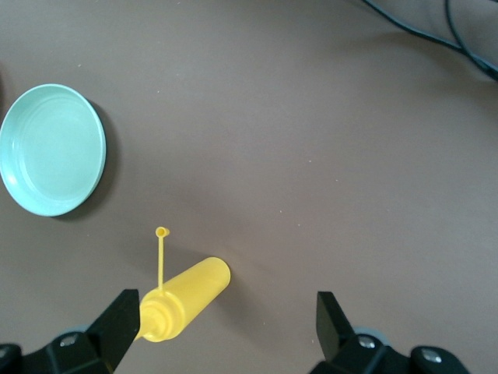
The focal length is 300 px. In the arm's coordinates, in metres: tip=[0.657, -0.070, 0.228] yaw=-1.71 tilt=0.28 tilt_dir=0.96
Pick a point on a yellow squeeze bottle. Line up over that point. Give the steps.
Yellow squeeze bottle: pixel (185, 301)
Spot straight below the gripper: (285, 236)
Gap right in the image ~ -0.079 m
Gap up in the image ~ -0.044 m
Image right, in the arm's axes = (cos(yaw), sin(yaw)) = (cos(-1.71), sin(-1.71)) = (-0.139, -0.990)
Image up, in the arm's axes = (-sin(yaw), cos(yaw)) = (0.990, -0.139)
Move = gap right * image right + gap up * image up = -0.079 * (-0.139, -0.990) + (-0.044) * (0.990, -0.139) = (-0.033, 0.084) m
Goal = tip + move = (0.657, -0.070) + (-0.033, 0.084) = (0.624, 0.014) m
Length of the move = sqrt((-0.033)**2 + 0.084**2) = 0.090 m
Lined up already (within 0.02 m)? 0.090 >= 0.02, so no
